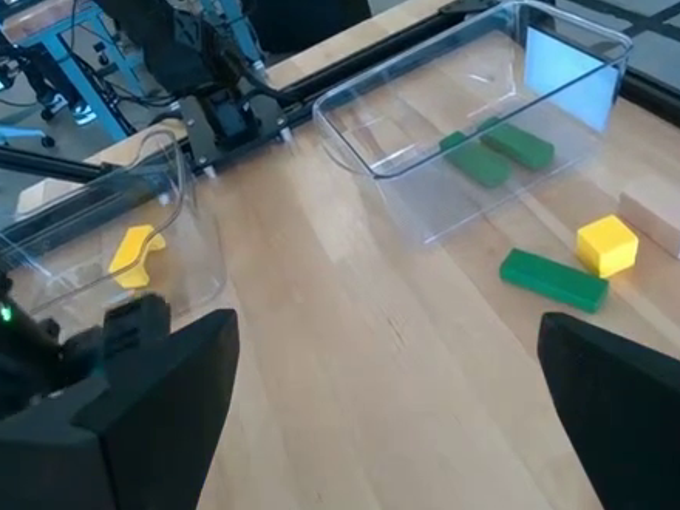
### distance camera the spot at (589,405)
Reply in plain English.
Seen from the camera, the spot at (589,405) lies at a depth of 0.088 meters.

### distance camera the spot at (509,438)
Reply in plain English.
Seen from the camera, the spot at (509,438) lies at a depth of 0.317 meters.

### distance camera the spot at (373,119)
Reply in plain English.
Seen from the camera, the spot at (373,119) lies at a depth of 0.592 meters.

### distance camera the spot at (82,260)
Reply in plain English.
Seen from the camera, the spot at (82,260) lies at a depth of 0.567 meters.

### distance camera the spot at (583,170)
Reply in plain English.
Seen from the camera, the spot at (583,170) lies at a depth of 0.446 meters.

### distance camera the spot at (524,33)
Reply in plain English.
Seen from the camera, the spot at (524,33) lies at a depth of 0.497 meters.

